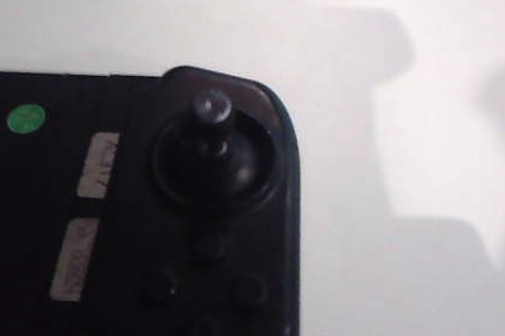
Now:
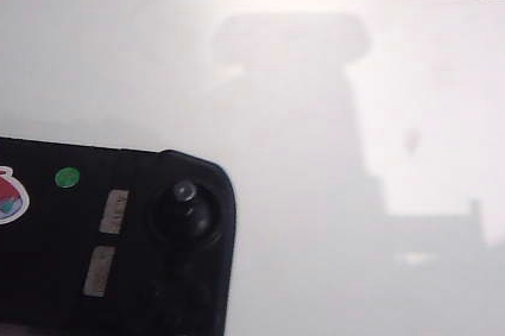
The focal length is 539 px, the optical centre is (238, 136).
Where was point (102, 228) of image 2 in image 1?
[81, 191]
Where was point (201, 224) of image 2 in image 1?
[242, 175]
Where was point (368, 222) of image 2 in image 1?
[492, 171]
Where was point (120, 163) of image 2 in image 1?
[108, 95]
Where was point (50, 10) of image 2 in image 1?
out of view
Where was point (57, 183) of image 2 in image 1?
[11, 128]
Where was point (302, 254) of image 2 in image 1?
[396, 223]
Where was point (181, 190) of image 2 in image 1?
[206, 105]
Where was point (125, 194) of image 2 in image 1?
[115, 137]
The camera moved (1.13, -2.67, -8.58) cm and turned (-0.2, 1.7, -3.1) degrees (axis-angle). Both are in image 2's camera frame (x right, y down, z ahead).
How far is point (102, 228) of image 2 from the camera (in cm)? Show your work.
Same point in image 1: (81, 191)
Lens distortion: small
Without the rotation = (81, 191) rotated by (0.2, -1.7, 3.1) degrees = (61, 181)
Disparity in y = 181 - 228 = -47 px
Pixels from centre = 181 - 136 = 45 px
Depth = (focal length · move down - pixels from centre · move ahead) / disparity = (539 · (-2.67) - 45 · (-8.58)) / (-47) = (-1439.13 - (-386.1)) / (-47) = -1053.03 / (-47) = 22.4 cm
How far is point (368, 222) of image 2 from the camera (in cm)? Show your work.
Same point in image 1: (492, 171)
Lens distortion: small
Without the rotation = (492, 171) rotated by (0.2, -1.7, 3.1) degrees = (470, 182)
Disparity in x = 470 - 368 = 102 px
Pixels from centre = 470 - 238 = 232 px
Depth = (focal length · move right - pixels from centre · move ahead) / disparity = (539 · 1.13 - 232 · (-8.58)) / 102 = (609.07 - (-1990.56)) / 102 = 2599.63 / 102 = 25.5 cm
